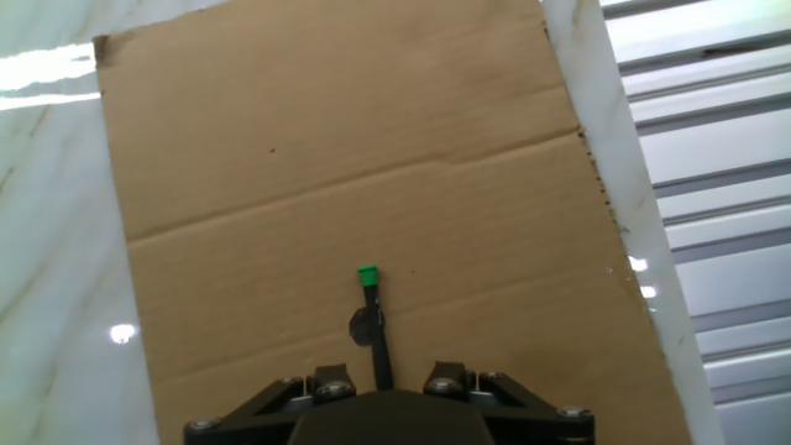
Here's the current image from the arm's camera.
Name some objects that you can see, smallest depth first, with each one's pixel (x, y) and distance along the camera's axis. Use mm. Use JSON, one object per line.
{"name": "black stick with green tip", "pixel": [383, 371], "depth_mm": 316}
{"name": "brown cardboard sheet", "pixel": [263, 152], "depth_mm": 351}

